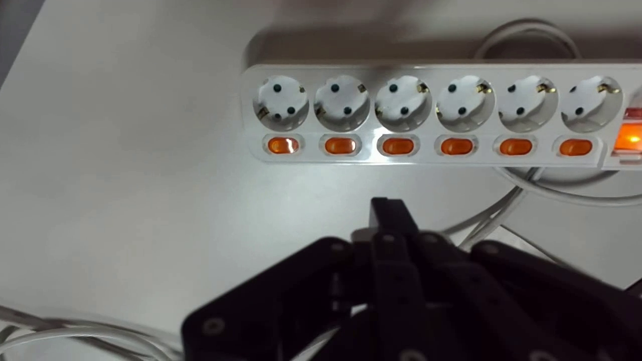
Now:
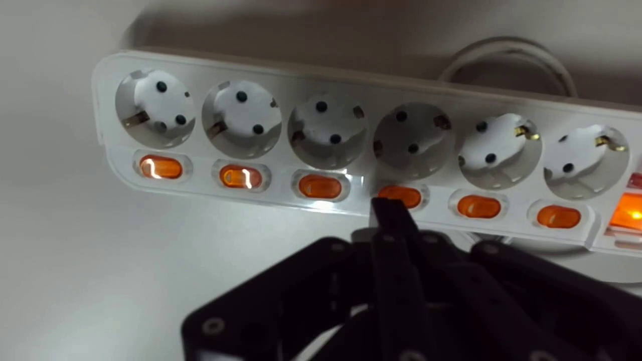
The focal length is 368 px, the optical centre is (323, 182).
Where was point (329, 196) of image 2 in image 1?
[405, 152]
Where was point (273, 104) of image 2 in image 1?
[362, 89]
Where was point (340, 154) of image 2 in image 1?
[409, 121]
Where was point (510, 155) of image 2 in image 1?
[534, 106]
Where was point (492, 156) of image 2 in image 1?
[521, 109]
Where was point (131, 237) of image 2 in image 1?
[247, 206]
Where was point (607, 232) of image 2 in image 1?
[612, 154]
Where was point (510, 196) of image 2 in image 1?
[538, 136]
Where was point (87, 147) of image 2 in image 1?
[215, 140]
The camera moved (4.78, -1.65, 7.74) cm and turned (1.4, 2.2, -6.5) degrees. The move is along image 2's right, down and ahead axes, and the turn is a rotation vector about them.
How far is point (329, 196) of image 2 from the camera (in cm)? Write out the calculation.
Same point in image 1: (405, 152)
Lens distortion: small
Corrected for the turn = (405, 152) rotated by (-1.4, -2.2, 6.5) degrees = (393, 170)
Parallax in x = 393 − 329 = 64 px
Pixels from centre = 393 − 323 = 70 px
Depth = (focal length × move right − pixels from centre × move ahead) / parallax = (368 × 4.78 − 70 × 7.74) / 64 = (1759.04 − 541.8) / 64 = 1217.24 / 64 = 19.0 cm
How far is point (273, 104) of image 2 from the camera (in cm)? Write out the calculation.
Same point in image 1: (362, 89)
Lens distortion: small
Corrected for the turn = (362, 89) rotated by (-1.4, -2.2, 6.5) degrees = (357, 103)
Parallax in x = 357 − 273 = 84 px
Pixels from centre = 357 − 323 = 34 px
Depth = (focal length × move right − pixels from centre × move ahead) / parallax = (368 × 4.78 − 34 × 7.74) / 84 = (1759.04 − 263.16) / 84 = 1495.88 / 84 = 17.8 cm
